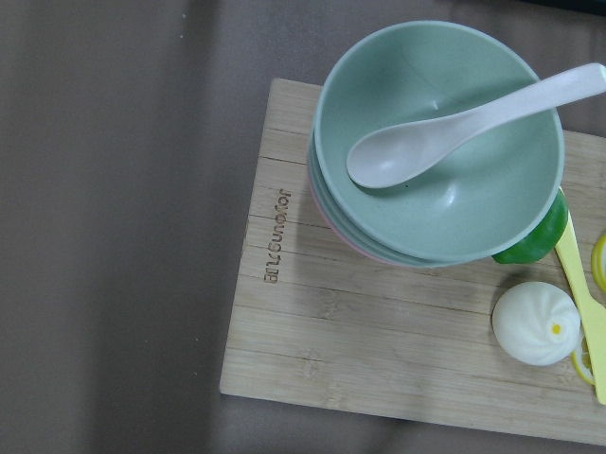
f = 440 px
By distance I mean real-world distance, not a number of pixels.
> Any idea how far the spot at (4,323) is from the spot at (24,300)? Answer in a sentence.
In the real scene, the spot at (4,323) and the spot at (24,300) are separated by 2.2 centimeters, point to point.
> How far back from the lens is the spot at (337,238)? Answer in a sentence.
The range from the camera to the spot at (337,238) is 33.0 centimeters.
> Estimate the distance between the camera and the spot at (321,340). Answer in a sentence.
The distance between the camera and the spot at (321,340) comes out to 32.4 centimeters.
> What's the camera's distance to the spot at (19,64)? Answer in a sentence.
Seen from the camera, the spot at (19,64) lies at a depth of 33.3 centimeters.
> How far from the camera would you say the spot at (4,323) is? Answer in a sentence.
The camera is separated from the spot at (4,323) by 31.8 centimeters.
